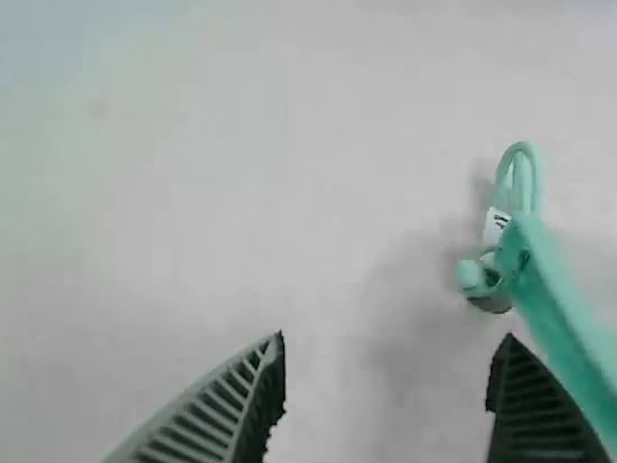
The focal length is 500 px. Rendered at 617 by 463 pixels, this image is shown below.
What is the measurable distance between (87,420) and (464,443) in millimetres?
162

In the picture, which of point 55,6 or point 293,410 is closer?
point 293,410

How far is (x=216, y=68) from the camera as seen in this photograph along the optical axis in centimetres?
32.3

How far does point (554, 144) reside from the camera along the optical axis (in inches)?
10.53

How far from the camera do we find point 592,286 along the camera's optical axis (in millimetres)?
228

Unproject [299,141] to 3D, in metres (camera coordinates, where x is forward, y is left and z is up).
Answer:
(0.288, 0.005, 0.051)

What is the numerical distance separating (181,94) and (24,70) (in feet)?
0.383

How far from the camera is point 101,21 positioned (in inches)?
14.10

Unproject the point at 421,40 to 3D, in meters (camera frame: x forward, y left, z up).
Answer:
(0.315, -0.070, 0.117)

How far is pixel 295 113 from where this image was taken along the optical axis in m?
0.298

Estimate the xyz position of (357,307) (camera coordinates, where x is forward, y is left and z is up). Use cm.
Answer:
(23.6, -2.3, -3.6)

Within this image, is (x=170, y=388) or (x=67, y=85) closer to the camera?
(x=170, y=388)

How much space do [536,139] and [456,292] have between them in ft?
0.329

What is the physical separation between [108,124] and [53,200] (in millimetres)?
57

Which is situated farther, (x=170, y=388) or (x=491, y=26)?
(x=491, y=26)

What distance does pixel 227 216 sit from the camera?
0.269 meters

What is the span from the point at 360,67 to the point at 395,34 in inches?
1.37

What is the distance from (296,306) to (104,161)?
147 mm

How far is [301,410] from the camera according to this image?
0.216m

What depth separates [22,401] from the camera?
230 millimetres

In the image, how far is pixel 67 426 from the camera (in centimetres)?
22.3
